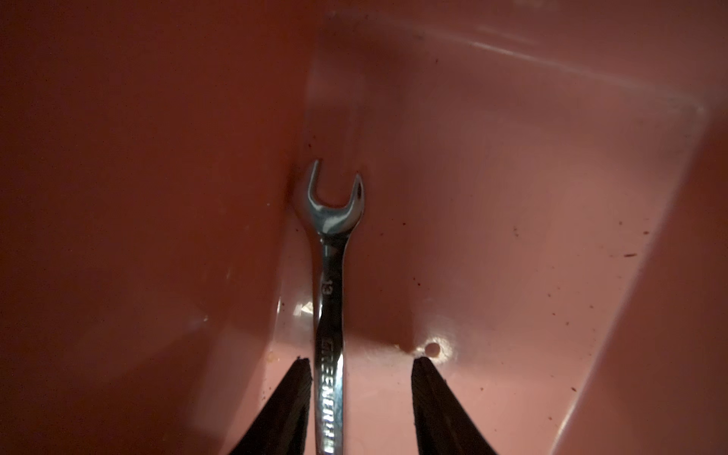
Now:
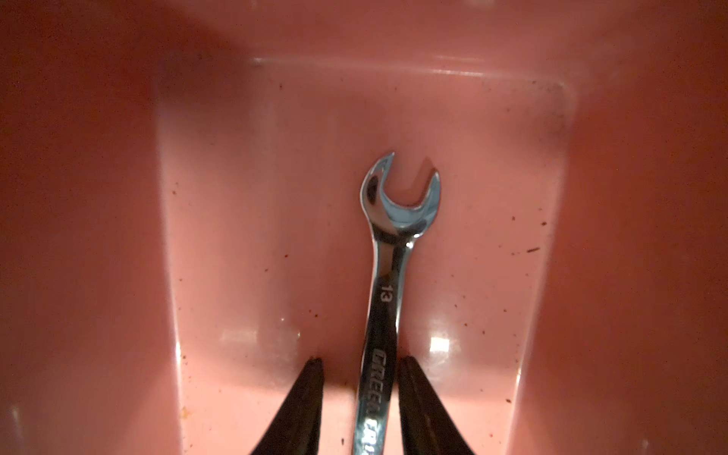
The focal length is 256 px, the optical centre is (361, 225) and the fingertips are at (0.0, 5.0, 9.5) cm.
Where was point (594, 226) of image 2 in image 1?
[701, 241]
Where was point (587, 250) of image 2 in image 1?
[689, 261]
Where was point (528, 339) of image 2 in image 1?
[606, 337]
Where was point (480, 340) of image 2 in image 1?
[563, 330]
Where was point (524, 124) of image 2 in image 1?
[652, 137]
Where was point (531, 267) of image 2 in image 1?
[625, 270]
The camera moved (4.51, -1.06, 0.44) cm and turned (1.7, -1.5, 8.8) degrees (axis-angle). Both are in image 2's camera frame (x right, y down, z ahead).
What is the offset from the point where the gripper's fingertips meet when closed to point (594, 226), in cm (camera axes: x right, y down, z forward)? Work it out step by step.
Same point in image 1: (701, 241)
Lens distortion: small
Without the rotation = (701, 241) rotated by (-1.7, 1.5, -8.8) degrees = (719, 195)
Parallax in x = 719 − 594 = 125 px
Pixels from centre = 719 − 361 = 358 px
Depth = (focal length × move right − pixels from centre × move ahead) ÷ parallax = (256 × 4.51 − 358 × 0.44) ÷ 125 = (1154.56 − 157.52) ÷ 125 = 997.04 ÷ 125 = 8.0 cm
Right of the camera = (x − centre x) × depth ÷ focal length = (594 − 361) × 8.0 ÷ 256 = 7.3 cm
Down from the camera = (y − centre y) × depth ÷ focal length = (226 − 225) × 8.0 ÷ 256 = 0.0 cm
Offset = (right, down, depth) − fingertips = (7.3, 0.0, 8.0) − (0.0, 5.0, 9.5) = (7.3, -5.0, -1.5) cm
Is that point where the fingertips would close? no
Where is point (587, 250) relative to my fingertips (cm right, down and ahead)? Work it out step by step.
Same point in image 1: (689, 261)
Lens distortion: small
Without the rotation = (689, 261) rotated by (-1.7, 1.5, -8.8) degrees = (710, 217)
Parallax in x = 710 − 587 = 123 px
Pixels from centre = 710 − 361 = 349 px
Depth = (focal length × move right − pixels from centre × move ahead) ÷ parallax = (256 × 4.51 − 349 × 0.44) ÷ 123 = (1154.56 − 153.56) ÷ 123 = 1001 ÷ 123 = 8.1 cm
Right of the camera = (x − centre x) × depth ÷ focal length = (587 − 361) × 8.1 ÷ 256 = 7.2 cm
Down from the camera = (y − centre y) × depth ÷ focal length = (250 − 225) × 8.1 ÷ 256 = 0.8 cm
Offset = (right, down, depth) − fingertips = (7.2, 0.8, 8.1) − (0.0, 5.0, 9.5) = (7.2, -4.2, -1.4) cm
Is that point where the fingertips would close? no
